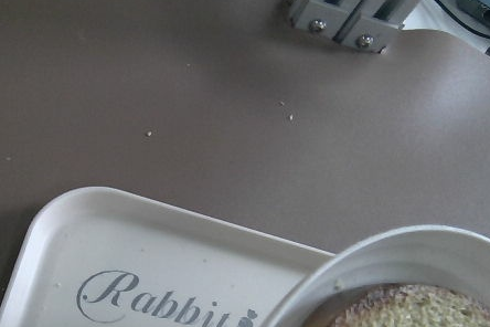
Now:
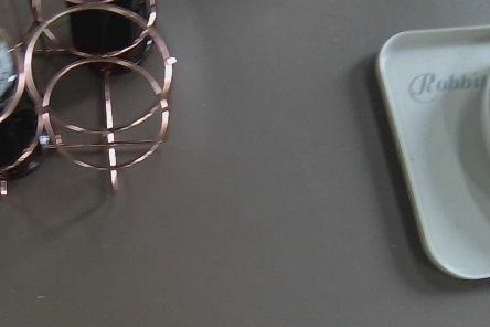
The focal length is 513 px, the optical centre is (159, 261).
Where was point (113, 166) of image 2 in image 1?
out of view
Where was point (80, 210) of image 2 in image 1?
out of view
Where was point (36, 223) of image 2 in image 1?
out of view
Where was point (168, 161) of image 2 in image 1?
out of view
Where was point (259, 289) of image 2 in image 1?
out of view
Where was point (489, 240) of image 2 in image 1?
out of view
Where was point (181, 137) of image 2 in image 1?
out of view
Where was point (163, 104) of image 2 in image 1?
out of view
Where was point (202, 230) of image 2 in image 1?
out of view
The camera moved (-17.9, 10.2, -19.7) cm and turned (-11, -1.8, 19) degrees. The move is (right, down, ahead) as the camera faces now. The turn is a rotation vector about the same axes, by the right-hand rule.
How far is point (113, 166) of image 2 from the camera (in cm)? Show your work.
Match in image 1: out of view, so can't triangulate
Estimated depth ≈ 40.8 cm
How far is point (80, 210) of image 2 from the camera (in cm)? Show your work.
Match in image 1: out of view, so can't triangulate
Estimated depth ≈ 40.0 cm
